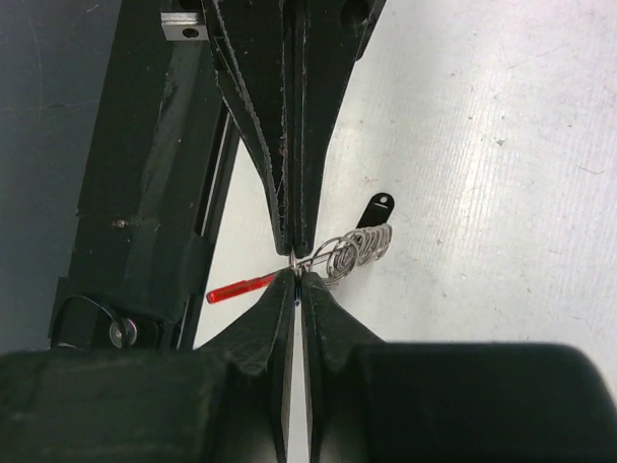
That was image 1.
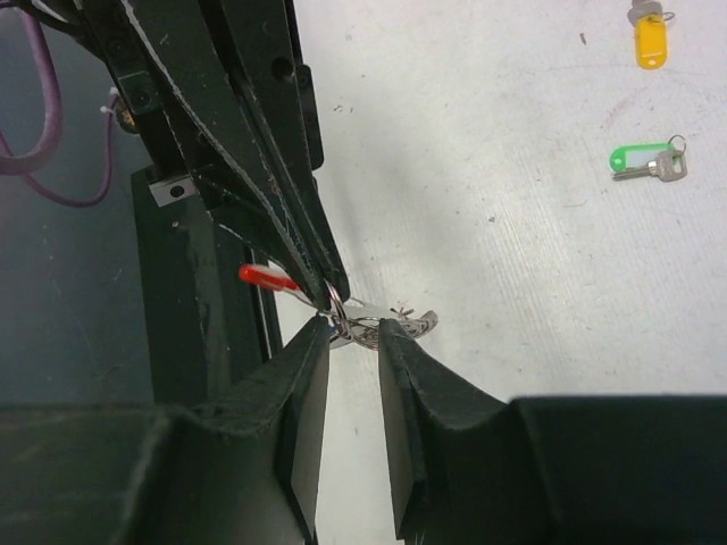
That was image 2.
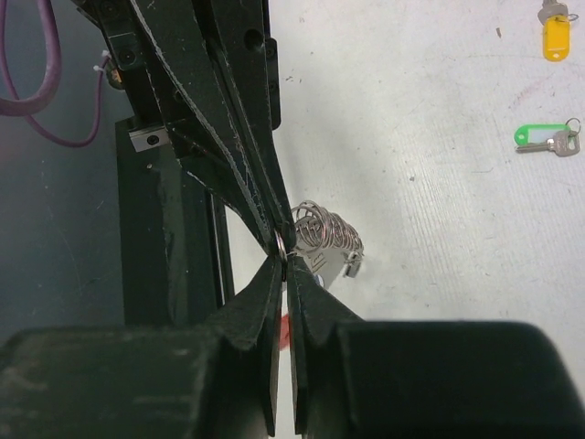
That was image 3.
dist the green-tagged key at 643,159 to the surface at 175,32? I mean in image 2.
37.0 cm
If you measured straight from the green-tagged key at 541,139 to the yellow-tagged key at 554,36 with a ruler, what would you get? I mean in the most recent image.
11.3 cm
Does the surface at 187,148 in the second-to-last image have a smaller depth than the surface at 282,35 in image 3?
yes
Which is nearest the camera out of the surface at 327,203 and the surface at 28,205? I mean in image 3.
the surface at 327,203
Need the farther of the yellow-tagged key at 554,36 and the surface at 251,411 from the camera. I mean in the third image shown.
the yellow-tagged key at 554,36
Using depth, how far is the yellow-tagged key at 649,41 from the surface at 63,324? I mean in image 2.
67.6 cm
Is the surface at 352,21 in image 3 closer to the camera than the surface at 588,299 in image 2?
no
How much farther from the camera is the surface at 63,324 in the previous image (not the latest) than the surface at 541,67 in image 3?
16.5 cm
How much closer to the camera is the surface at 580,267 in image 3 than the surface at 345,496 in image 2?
6.9 cm
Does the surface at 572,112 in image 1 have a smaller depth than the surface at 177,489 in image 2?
no
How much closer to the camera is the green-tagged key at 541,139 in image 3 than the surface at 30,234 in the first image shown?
7.0 cm
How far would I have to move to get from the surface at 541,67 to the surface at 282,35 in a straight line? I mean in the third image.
29.9 cm
